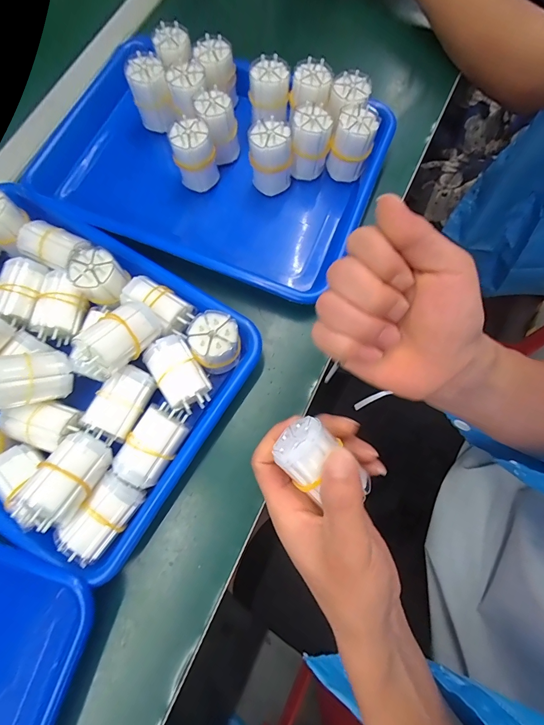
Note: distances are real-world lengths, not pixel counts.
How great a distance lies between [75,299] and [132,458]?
154 mm

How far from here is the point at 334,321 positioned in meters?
0.21

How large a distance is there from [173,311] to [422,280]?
7.81 inches

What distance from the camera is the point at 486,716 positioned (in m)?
0.21

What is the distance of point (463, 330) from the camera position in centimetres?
20.6

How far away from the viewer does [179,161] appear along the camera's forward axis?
33.3cm

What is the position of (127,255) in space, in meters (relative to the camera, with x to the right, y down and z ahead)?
(-0.136, -0.100, 0.326)

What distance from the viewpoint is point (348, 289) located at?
20.8 cm

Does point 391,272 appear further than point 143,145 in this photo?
No

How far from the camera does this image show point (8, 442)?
11.21 inches

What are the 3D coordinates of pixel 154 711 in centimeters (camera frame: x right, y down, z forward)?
(-8.7, 25.9, 25.8)

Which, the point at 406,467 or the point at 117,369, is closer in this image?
the point at 117,369

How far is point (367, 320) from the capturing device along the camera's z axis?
0.683 ft

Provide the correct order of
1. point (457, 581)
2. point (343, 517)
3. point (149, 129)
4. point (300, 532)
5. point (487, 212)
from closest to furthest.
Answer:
point (343, 517) < point (300, 532) < point (457, 581) < point (149, 129) < point (487, 212)

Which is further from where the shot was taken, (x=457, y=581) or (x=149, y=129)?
(x=149, y=129)

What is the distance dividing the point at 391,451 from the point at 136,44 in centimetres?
55.8

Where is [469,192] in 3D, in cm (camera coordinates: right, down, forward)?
(33.1, -28.5, 58.3)

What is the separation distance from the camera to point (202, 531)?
29.2 centimetres

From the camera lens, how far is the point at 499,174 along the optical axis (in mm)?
541

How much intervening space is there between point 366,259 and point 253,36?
24.21 inches

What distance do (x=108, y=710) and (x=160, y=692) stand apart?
0.04 metres

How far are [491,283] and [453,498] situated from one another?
19.08 inches

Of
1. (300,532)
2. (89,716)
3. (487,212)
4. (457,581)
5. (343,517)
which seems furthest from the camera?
(487,212)
